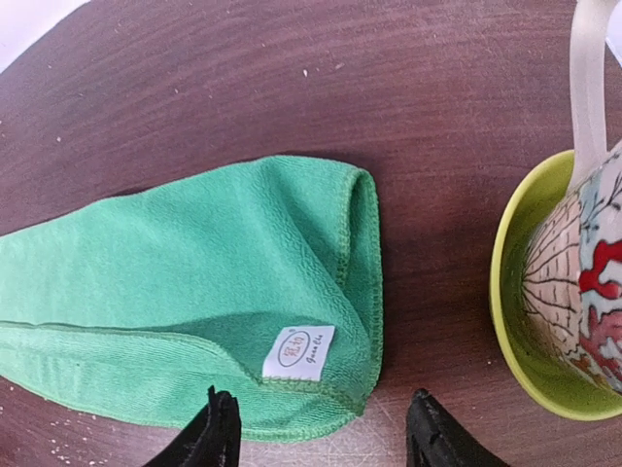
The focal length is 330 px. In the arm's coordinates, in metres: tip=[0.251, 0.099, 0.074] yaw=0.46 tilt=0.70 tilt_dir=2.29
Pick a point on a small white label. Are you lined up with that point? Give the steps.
Small white label: at (296, 357)
Spot straight below the gripper: (334, 392)
Gap right in the picture: about -0.016 m
Gap up in the picture: about 0.012 m
Picture right, in the arm's axes = (cos(yaw), sin(yaw)) = (cos(0.46), sin(0.46)) = (0.896, 0.444)
Picture up, in the arm's axes = (-sin(yaw), cos(yaw)) = (-0.444, 0.896)
Move = gap right * picture right + gap up * picture up = -0.016 * (0.896, 0.444) + 0.012 * (-0.444, 0.896) = (-0.020, 0.004) m
New position = tip + move = (0.251, 0.099) + (-0.020, 0.004) = (0.231, 0.103) m
Distance to move = sqrt((-0.020)^2 + 0.004^2) = 0.02040 m
Lined up (within 0.02 m)? 0.02040 >= 0.02, so no
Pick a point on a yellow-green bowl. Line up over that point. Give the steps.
Yellow-green bowl: at (558, 388)
Spot straight below the gripper: (334, 392)
Gap right in the picture: about 0.092 m
Gap up in the picture: about -0.009 m
Picture right, in the arm's axes = (cos(yaw), sin(yaw)) = (cos(0.46), sin(0.46)) = (0.896, 0.444)
Picture up, in the arm's axes = (-sin(yaw), cos(yaw)) = (-0.444, 0.896)
Move = gap right * picture right + gap up * picture up = 0.092 * (0.896, 0.444) + (-0.009) * (-0.444, 0.896) = (0.086, 0.033) m
New position = tip + move = (0.251, 0.099) + (0.086, 0.033) = (0.337, 0.132) m
Distance to move = sqrt(0.086^2 + 0.033^2) = 0.092 m
Lined up to begin with (within 0.02 m)? 0.092 >= 0.02, so no
